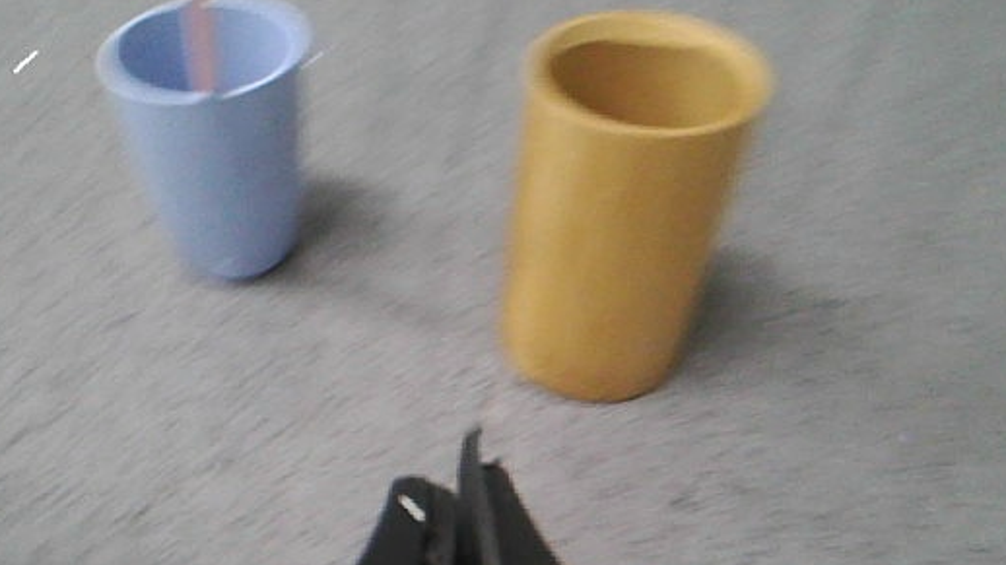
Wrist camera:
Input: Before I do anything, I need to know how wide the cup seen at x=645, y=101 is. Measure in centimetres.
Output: approximately 7.4 centimetres
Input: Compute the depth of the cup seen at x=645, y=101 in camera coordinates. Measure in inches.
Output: approximately 14.7 inches
